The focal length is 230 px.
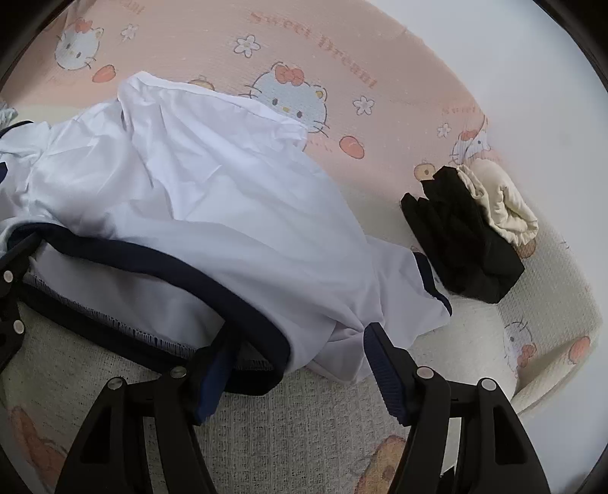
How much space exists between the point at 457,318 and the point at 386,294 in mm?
155

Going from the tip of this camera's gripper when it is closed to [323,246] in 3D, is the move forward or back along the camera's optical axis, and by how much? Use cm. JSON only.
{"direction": "forward", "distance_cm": 3.7}

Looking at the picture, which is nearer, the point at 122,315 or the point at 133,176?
the point at 122,315

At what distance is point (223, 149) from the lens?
0.659ft

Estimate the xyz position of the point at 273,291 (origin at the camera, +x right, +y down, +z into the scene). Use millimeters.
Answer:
(-16, 15, 113)

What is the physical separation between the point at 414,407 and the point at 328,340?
2.82 inches

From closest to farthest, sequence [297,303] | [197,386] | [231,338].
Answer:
[197,386] → [231,338] → [297,303]

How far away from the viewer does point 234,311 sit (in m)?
0.094

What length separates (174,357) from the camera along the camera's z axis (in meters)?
0.089

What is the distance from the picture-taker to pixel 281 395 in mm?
104

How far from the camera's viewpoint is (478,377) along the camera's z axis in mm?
197

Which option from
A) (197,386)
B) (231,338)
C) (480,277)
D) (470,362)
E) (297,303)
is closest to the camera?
(197,386)

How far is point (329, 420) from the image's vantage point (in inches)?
4.16

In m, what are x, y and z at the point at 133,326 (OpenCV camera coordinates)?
(-0.080, 0.030, 0.084)

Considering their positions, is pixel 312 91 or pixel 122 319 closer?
pixel 122 319

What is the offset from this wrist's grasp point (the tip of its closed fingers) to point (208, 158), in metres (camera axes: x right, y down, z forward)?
(-0.088, -0.129, 0.052)

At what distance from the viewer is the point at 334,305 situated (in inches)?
5.00

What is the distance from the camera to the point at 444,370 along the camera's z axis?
0.175 m

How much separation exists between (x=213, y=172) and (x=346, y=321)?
0.492 feet

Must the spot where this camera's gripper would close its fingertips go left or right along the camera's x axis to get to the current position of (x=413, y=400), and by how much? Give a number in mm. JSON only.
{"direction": "right", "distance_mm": 35}

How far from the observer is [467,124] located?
47.6 centimetres

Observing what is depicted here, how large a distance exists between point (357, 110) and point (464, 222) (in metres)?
0.354

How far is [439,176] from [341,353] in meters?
0.374

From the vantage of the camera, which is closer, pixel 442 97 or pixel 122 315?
pixel 122 315

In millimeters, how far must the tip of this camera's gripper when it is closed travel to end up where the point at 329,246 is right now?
65

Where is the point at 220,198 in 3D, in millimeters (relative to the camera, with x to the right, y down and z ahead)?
(-59, -44, 150)

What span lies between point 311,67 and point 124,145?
423 mm
